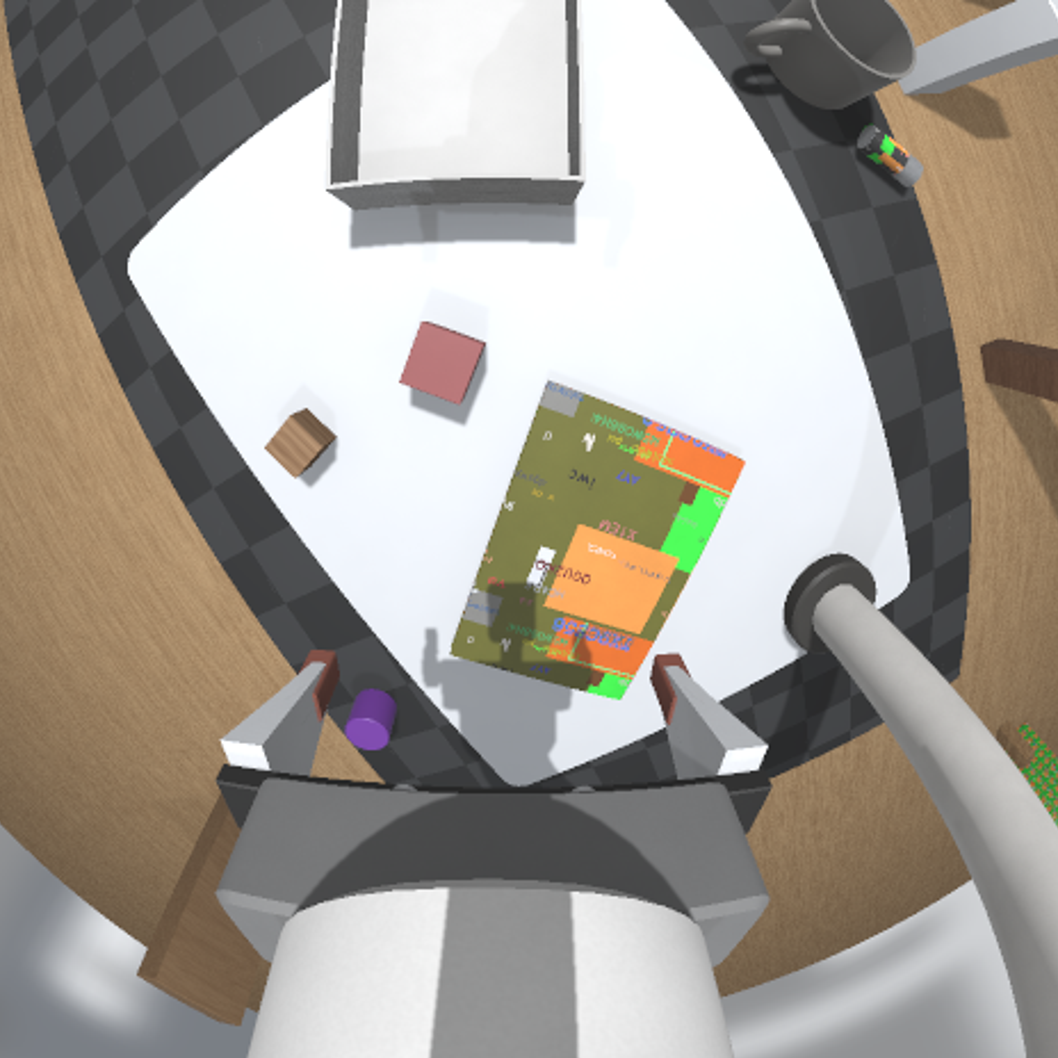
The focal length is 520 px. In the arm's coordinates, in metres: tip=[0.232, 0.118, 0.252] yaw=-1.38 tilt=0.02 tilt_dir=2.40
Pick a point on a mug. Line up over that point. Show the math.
Mug: at (824, 71)
Going straight down, the gripper lands at: (502, 465)
Error right in the image ≈ 0.207 m
Error up in the image ≈ 0.300 m
Image right, in the arm's axes = (cos(yaw), sin(yaw)) = (cos(-1.38), sin(-1.38)) = (0.190, -0.982)
Image up, in the arm's axes = (-sin(yaw), cos(yaw)) = (0.982, 0.190)
Move = error right × image right + error up × image up = 0.207 × (0.190, -0.982) + 0.300 × (0.982, 0.190) = (0.334, -0.146) m
New position = tip + move = (0.232, 0.118) + (0.334, -0.146) = (0.566, -0.028) m
Length of the move = √(0.334² + (-0.146)²) = 0.365 m
Lined up to begin with (within 0.02 m)? 0.365 ≥ 0.02, so no
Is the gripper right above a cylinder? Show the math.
Cylinder: at (370, 719)
Going straight down, the gripper lands at: (502, 465)
Error right in the image ≈ -0.104 m
Error up in the image ≈ -0.199 m
Image right, in the arm's axes = (cos(yaw), sin(yaw)) = (cos(-1.38), sin(-1.38)) = (0.190, -0.982)
Image up, in the arm's axes = (-sin(yaw), cos(yaw)) = (0.982, 0.190)
Move = error right × image right + error up × image up = -0.104 × (0.190, -0.982) + (-0.199) × (0.982, 0.190) = (-0.215, 0.064) m
New position = tip + move = (0.232, 0.118) + (-0.215, 0.064) = (0.017, 0.182) m
Length of the move = √((-0.215)² + 0.064²) = 0.224 m
Lined up (within 0.02 m)? 0.224 ≥ 0.02, so no
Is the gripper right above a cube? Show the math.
Cube: at (443, 361)
Going straight down, the gripper lands at: (502, 465)
Error right in the image ≈ -0.035 m
Error up in the image ≈ 0.074 m
Image right, in the arm's axes = (cos(yaw), sin(yaw)) = (cos(-1.38), sin(-1.38)) = (0.190, -0.982)
Image up, in the arm's axes = (-sin(yaw), cos(yaw)) = (0.982, 0.190)
Move = error right × image right + error up × image up = -0.035 × (0.190, -0.982) + 0.074 × (0.982, 0.190) = (0.066, 0.048) m
New position = tip + move = (0.232, 0.118) + (0.066, 0.048) = (0.298, 0.166) m
Length of the move = √(0.066² + 0.048²) = 0.082 m
Lined up (within 0.02 m)? 0.082 ≥ 0.02, so no
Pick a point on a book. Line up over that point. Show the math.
Book: at (591, 543)
Going straight down, the gripper lands at: (502, 465)
Error right in the image ≈ 0.064 m
Error up in the image ≈ -0.052 m
Image right, in the arm's axes = (cos(yaw), sin(yaw)) = (cos(-1.38), sin(-1.38)) = (0.190, -0.982)
Image up, in the arm's axes = (-sin(yaw), cos(yaw)) = (0.982, 0.190)
Move = error right × image right + error up × image up = 0.064 × (0.190, -0.982) + (-0.052) × (0.982, 0.190) = (-0.039, -0.073) m
New position = tip + move = (0.232, 0.118) + (-0.039, -0.073) = (0.193, 0.045) m
Length of the move = √((-0.039)² + (-0.073)²) = 0.083 m
Lined up to begin with (within 0.02 m)? 0.083 ≥ 0.02, so no
